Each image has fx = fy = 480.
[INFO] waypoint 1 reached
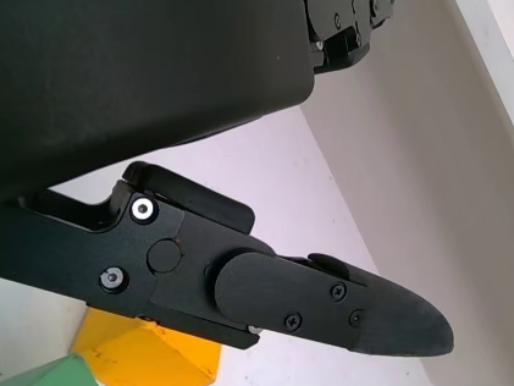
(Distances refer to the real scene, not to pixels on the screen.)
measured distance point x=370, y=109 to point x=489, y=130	5 inches
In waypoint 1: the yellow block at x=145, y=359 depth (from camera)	8 inches
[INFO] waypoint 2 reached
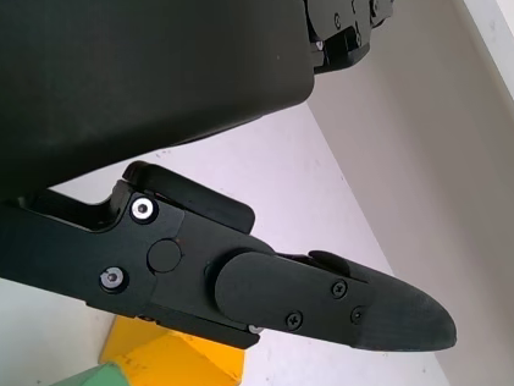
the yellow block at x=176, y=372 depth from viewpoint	8 inches
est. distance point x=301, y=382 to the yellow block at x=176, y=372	6 inches
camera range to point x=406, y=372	19 inches
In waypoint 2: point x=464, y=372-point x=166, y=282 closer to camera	point x=166, y=282
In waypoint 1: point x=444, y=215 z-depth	23 inches
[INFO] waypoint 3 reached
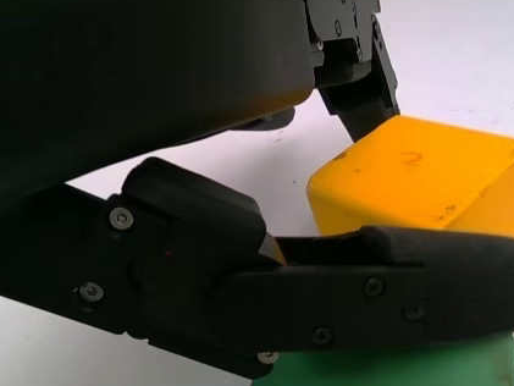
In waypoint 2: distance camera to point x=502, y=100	21 inches
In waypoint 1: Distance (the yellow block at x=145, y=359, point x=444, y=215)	19 inches
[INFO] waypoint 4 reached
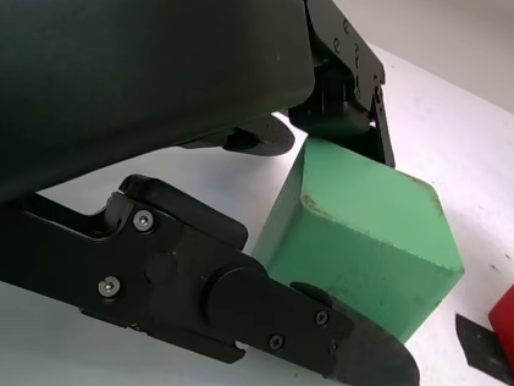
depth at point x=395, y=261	4 inches
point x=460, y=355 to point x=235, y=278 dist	5 inches
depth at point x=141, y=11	2 inches
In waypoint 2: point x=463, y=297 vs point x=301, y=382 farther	point x=463, y=297
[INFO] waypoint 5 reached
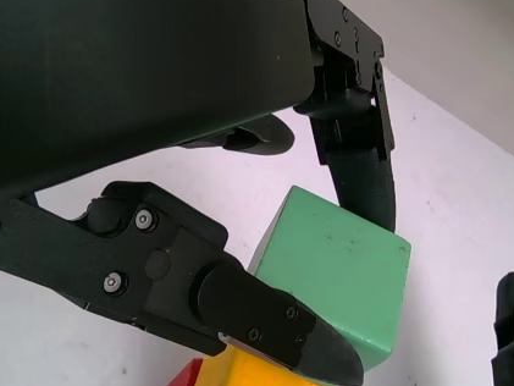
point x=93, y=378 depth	9 inches
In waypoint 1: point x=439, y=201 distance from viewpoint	23 inches
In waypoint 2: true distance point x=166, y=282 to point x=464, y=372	27 inches
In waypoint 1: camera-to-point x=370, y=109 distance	23 inches
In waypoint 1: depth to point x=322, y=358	15 inches
